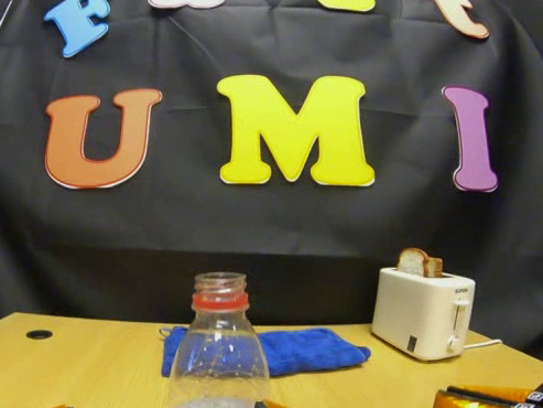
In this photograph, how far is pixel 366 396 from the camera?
0.389 metres

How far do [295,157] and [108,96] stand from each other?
437mm

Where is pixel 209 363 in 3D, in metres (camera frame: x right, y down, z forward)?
(-0.027, 0.086, 0.151)

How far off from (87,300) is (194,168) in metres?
0.387

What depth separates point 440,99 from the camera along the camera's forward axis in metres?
0.828

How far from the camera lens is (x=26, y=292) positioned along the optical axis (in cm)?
63.7

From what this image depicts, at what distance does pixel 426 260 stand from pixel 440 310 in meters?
0.112

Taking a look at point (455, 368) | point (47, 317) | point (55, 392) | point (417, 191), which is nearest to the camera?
point (55, 392)

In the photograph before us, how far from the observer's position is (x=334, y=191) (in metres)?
0.731

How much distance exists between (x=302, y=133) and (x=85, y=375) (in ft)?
2.103

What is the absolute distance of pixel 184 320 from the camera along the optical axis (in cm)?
66.1

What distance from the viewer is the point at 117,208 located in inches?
25.86

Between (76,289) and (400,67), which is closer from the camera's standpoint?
(76,289)

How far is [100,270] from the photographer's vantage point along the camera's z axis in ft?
2.101

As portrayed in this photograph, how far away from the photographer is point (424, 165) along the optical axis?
786 millimetres

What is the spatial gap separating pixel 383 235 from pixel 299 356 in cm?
36.9

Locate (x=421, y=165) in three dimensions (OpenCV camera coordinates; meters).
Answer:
(0.360, -0.114, 0.785)

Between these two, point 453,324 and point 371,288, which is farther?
point 371,288

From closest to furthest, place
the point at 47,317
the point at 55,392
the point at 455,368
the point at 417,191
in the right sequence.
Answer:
the point at 55,392, the point at 455,368, the point at 47,317, the point at 417,191

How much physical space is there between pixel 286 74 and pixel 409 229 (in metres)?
0.465

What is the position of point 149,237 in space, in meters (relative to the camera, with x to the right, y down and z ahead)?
(-0.238, 0.072, 0.655)

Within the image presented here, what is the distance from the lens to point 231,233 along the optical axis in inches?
26.74

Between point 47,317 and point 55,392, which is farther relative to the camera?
point 47,317
